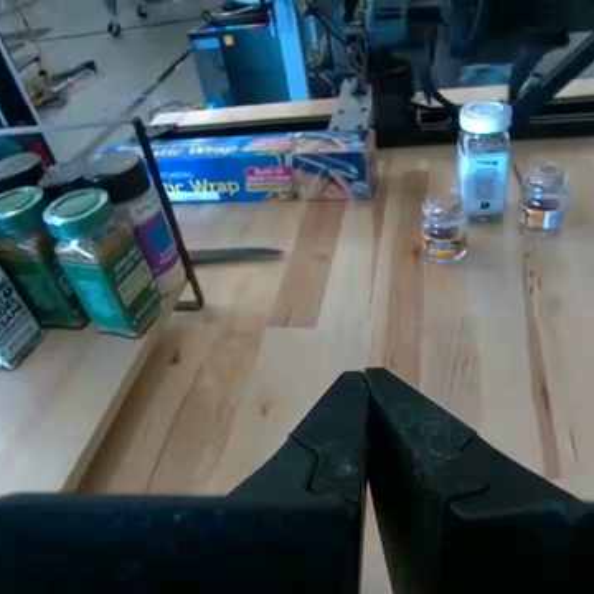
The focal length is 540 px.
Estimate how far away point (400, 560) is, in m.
0.080
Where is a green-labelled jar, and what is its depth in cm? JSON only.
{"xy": [20, 245], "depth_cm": 37.1}
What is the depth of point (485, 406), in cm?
36.6
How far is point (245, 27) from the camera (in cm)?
228.6
